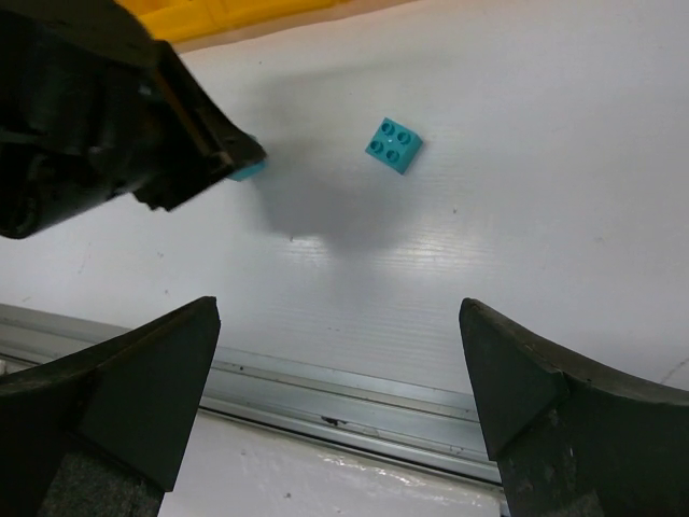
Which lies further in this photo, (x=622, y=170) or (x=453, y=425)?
(x=453, y=425)

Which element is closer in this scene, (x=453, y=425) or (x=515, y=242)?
(x=515, y=242)

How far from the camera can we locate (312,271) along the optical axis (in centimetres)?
36.9

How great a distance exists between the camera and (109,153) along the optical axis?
208mm

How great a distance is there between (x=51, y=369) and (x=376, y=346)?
27.3 centimetres

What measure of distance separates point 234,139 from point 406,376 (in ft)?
0.750

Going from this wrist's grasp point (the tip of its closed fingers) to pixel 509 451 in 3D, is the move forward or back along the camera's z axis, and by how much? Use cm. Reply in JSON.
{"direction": "back", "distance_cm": 4.7}

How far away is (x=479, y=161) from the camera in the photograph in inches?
12.54

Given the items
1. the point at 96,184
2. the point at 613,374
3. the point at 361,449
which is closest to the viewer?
the point at 613,374

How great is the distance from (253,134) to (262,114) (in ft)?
0.066

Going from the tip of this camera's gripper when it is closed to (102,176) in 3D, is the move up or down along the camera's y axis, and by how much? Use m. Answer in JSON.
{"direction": "up", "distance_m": 0.061}

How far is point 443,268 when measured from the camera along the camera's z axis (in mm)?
323

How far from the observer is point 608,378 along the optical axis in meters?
0.079

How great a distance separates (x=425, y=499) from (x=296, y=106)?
346 mm

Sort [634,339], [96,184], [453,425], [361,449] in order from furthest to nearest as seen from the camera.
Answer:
[361,449], [453,425], [634,339], [96,184]

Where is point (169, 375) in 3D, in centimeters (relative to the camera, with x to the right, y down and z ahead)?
(-4.9, 3.2, 11.1)

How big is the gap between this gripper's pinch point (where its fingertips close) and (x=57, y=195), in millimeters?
157

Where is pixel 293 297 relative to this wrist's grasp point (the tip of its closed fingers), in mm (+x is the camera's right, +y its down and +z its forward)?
(-48, 18, 226)

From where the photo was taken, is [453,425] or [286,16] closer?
[453,425]

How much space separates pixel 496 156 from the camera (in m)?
0.314

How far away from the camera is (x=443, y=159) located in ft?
1.082

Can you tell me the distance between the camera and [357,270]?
0.352 metres

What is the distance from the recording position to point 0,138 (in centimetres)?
17.3

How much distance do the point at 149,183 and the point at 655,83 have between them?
0.346 metres

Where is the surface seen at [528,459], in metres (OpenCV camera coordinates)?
(0.038, 0.044, 0.091)

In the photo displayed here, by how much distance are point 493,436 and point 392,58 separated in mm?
322

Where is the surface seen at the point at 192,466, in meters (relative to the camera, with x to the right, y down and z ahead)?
(-0.154, 0.202, 0.399)
